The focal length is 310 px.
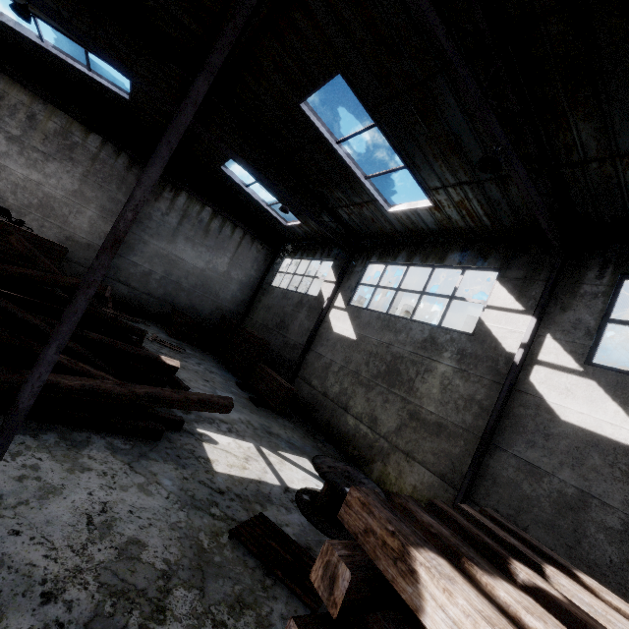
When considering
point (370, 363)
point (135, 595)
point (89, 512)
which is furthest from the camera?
point (370, 363)

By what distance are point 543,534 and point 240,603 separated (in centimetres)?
573

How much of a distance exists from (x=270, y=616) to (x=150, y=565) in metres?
1.36

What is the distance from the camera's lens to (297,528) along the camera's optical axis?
5.05 metres

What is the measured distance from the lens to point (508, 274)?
841cm

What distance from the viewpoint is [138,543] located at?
3402 mm

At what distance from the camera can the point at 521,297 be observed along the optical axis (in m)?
7.92

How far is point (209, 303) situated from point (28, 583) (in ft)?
57.1

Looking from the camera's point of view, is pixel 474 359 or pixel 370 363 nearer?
pixel 474 359

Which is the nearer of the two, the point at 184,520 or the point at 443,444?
the point at 184,520

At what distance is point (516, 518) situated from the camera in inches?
245

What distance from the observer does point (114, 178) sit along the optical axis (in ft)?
51.6

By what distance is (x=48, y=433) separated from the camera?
443cm

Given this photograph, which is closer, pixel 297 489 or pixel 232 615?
pixel 232 615

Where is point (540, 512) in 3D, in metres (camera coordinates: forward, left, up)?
(6.00, -4.30, -3.78)

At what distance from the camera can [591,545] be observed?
534cm

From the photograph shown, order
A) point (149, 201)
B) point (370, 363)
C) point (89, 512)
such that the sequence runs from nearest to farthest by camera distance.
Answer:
point (89, 512) → point (370, 363) → point (149, 201)

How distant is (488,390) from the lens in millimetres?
7578

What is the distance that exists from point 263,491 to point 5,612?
3.72m

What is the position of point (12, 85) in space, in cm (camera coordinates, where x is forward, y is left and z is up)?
(1334, 1282, 973)

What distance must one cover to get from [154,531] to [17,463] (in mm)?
1799

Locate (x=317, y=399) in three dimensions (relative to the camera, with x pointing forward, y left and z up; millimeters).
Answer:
(12000, -131, -3244)

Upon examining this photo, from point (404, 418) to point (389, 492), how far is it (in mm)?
1969
